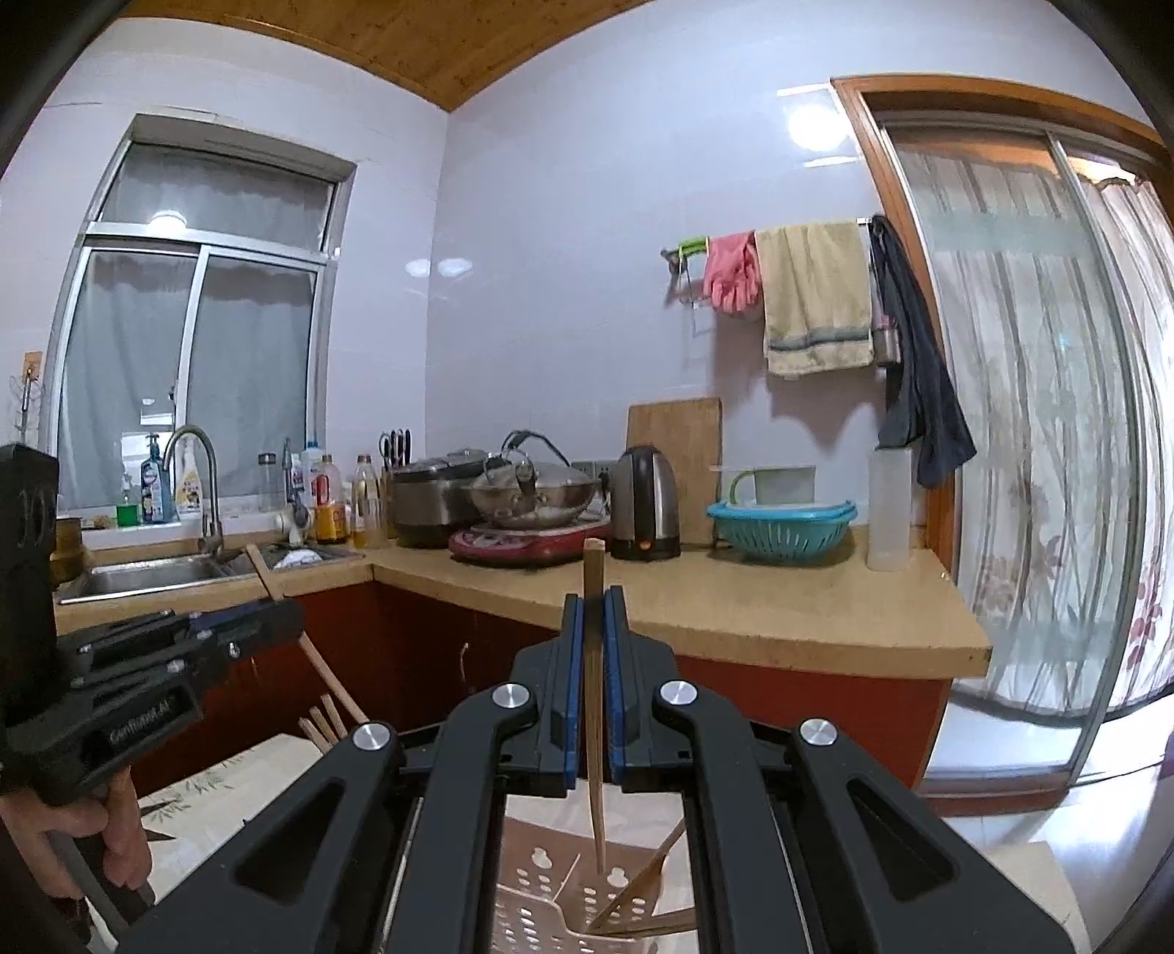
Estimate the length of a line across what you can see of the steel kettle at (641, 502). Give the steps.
Actual size ≈ 13.4 cm
Edge pixels: (611, 503), (677, 502)
Size in pixels = √((677 − 611)² + (503 − 502)²) = 66 px
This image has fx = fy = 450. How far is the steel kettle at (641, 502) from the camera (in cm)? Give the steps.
Distance = focal length × actual size ÷ size in pixels = 450 × 13.4 ÷ 66 = 91.4 cm
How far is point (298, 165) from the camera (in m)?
1.183
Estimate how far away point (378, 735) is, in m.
0.063
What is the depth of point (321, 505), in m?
1.199
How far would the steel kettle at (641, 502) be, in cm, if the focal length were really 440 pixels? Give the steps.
Distance = focal length × actual size ÷ size in pixels = 440 × 13.4 ÷ 66 = 89.3 cm
